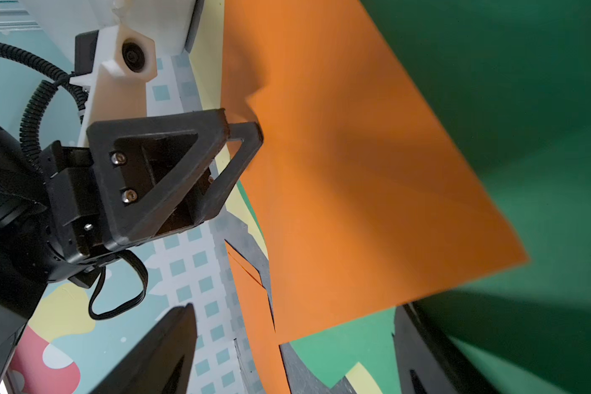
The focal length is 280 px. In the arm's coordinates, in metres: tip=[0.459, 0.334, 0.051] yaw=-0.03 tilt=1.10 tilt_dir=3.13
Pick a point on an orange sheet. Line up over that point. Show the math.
Orange sheet: pixel (384, 225)
Spot straight below the gripper: (375, 286)
Offset right in the picture ≈ -0.001 m
Offset up in the picture ≈ 0.028 m
Picture right, in the arm's axes = (cos(yaw), sin(yaw)) = (cos(-0.03), sin(-0.03)) = (1.000, -0.030)
Picture up, in the arm's axes = (-sin(yaw), cos(yaw)) = (0.030, 1.000)
Move = offset right * picture right + offset up * picture up = -0.001 * (1.000, -0.030) + 0.028 * (0.030, 1.000) = (0.000, 0.028) m
Target = tip + move = (0.459, 0.334) + (0.000, 0.028) = (0.459, 0.362) m
Distance to move = sqrt(0.000^2 + 0.028^2) = 0.028 m
Lined up to begin with (within 0.02 m)? 0.028 >= 0.02, so no
